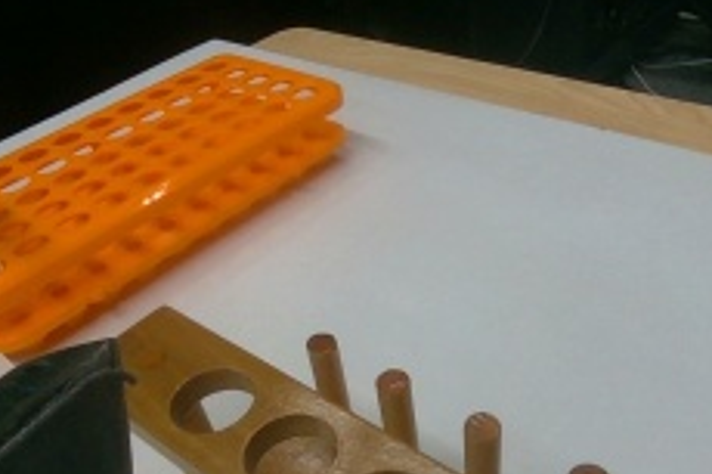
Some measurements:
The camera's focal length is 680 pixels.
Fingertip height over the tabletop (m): 0.131
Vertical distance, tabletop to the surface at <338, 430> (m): 0.086
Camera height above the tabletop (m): 0.213
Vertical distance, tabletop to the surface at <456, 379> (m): 0.000
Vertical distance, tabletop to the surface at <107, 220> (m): 0.046
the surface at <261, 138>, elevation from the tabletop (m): 0.045
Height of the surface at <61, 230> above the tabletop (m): 0.044
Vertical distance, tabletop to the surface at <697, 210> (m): 0.000
